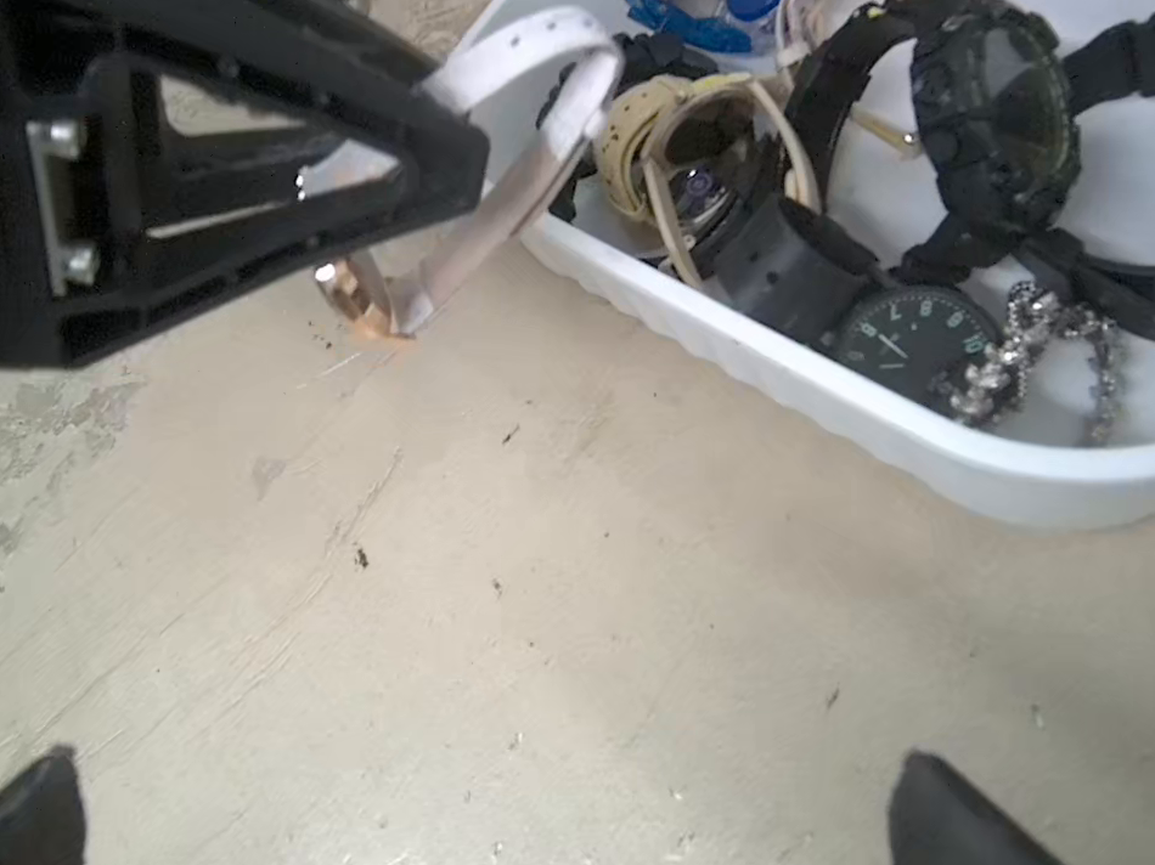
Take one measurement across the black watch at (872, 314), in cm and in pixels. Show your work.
Real size: about 6.9 cm
Edges: (730, 234), (965, 367)
Size in pixels = sqrt((965 - 730)^2 + (367 - 234)^2) = 270 px
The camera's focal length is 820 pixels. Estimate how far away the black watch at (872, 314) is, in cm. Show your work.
Depth = focal length * real size / size in pixels = 820 * 6.9 / 270 = 21.0 cm
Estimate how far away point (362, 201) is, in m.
0.157
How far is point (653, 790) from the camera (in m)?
0.217
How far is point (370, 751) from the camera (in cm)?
25.6
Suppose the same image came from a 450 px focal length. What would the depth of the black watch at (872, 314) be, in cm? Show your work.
Depth = focal length * real size / size in pixels = 450 * 6.9 / 270 = 11.5 cm
